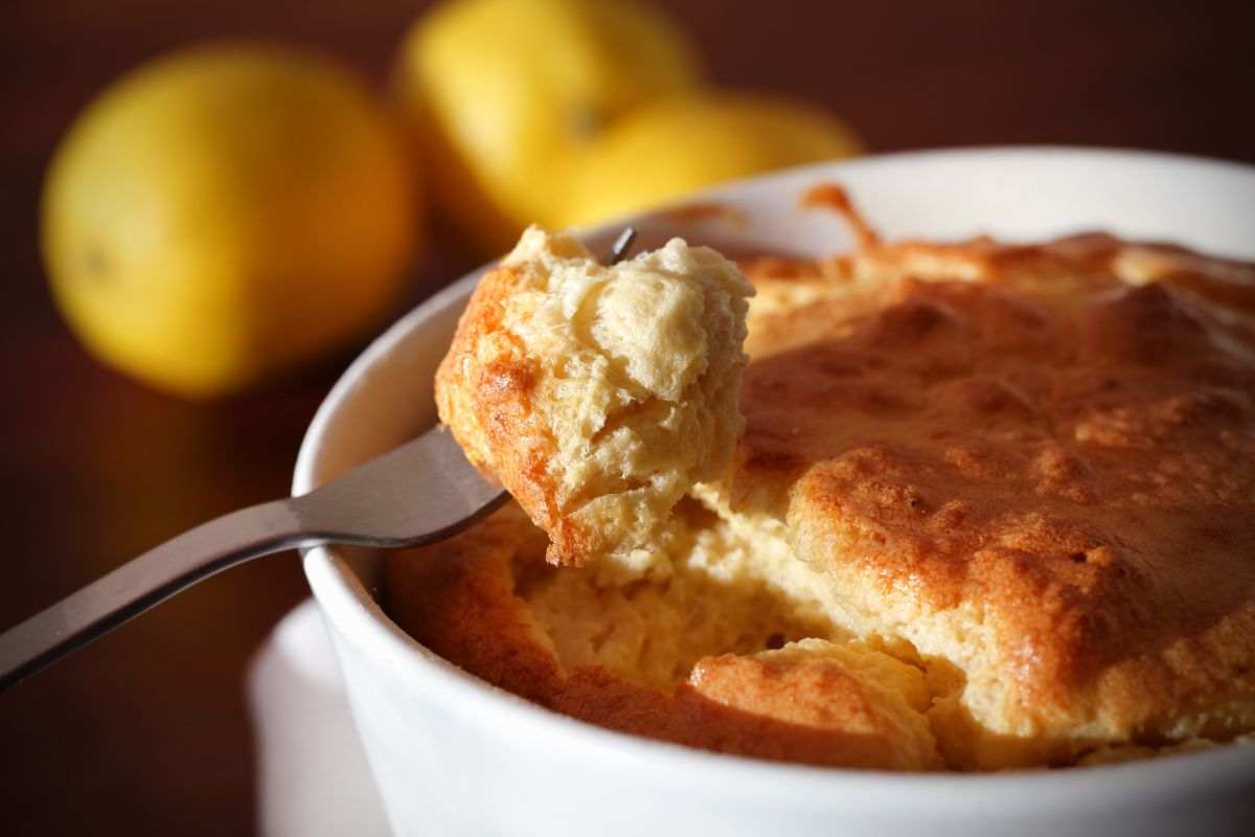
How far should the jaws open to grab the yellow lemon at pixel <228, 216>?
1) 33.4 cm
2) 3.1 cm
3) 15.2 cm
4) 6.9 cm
4) 6.9 cm
